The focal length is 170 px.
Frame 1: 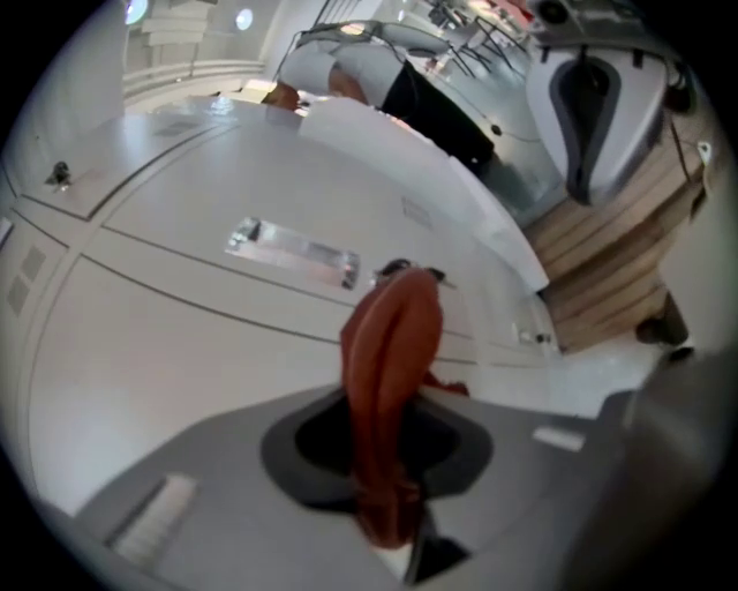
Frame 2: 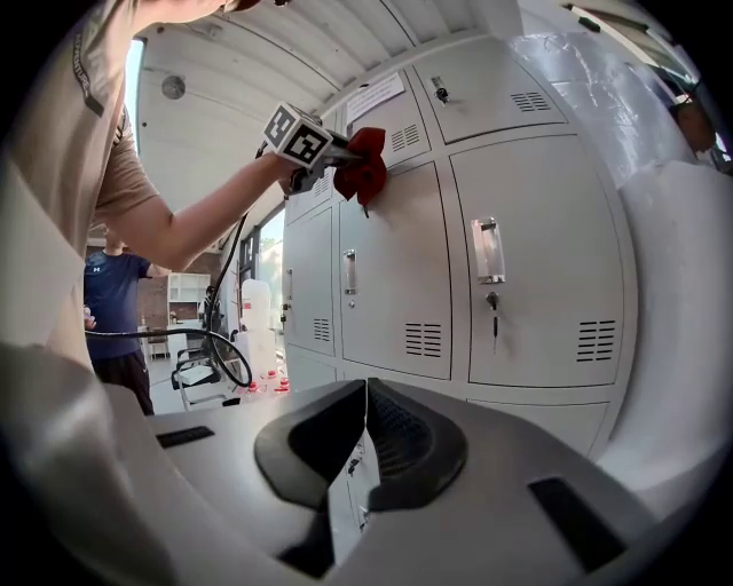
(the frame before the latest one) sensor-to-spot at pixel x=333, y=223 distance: 7 in
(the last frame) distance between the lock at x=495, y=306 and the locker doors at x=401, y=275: 7 in
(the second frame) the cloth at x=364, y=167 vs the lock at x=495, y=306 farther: The cloth
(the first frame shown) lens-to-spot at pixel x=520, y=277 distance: 20 in
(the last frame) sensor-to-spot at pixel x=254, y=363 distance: 52 in
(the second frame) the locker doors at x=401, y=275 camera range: 13 in
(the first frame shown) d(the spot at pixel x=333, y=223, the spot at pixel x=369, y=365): 6 in
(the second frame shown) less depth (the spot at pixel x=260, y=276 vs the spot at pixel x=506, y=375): The spot at pixel x=506, y=375
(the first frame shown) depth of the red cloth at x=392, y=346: 3 in
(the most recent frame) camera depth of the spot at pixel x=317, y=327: 19 in
